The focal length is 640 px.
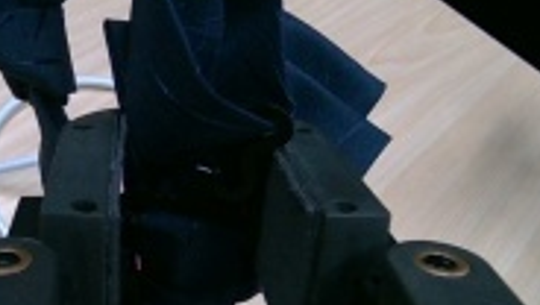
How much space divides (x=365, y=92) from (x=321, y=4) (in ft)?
1.249

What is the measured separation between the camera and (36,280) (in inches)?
2.69

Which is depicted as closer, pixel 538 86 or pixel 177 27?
pixel 177 27

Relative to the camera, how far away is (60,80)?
0.387 ft

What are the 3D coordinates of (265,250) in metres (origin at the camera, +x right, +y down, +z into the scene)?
(-0.001, 0.015, 0.102)

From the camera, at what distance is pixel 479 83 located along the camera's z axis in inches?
20.51

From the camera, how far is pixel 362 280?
3.30 inches

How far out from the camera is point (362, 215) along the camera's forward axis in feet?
0.273

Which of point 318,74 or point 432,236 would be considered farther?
point 432,236

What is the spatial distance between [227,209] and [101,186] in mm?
28

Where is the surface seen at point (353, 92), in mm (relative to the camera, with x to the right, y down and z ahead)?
(17, -13, 140)

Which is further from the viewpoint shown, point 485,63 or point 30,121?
point 485,63

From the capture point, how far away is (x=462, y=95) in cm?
50.1

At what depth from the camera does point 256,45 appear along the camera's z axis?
10.8 cm

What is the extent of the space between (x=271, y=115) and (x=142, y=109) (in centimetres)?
2.1

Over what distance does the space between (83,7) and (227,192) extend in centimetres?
32.7

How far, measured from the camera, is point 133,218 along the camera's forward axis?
0.330ft

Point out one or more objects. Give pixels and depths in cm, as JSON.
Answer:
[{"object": "dark blue cloth", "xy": [192, 65], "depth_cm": 9.9}]
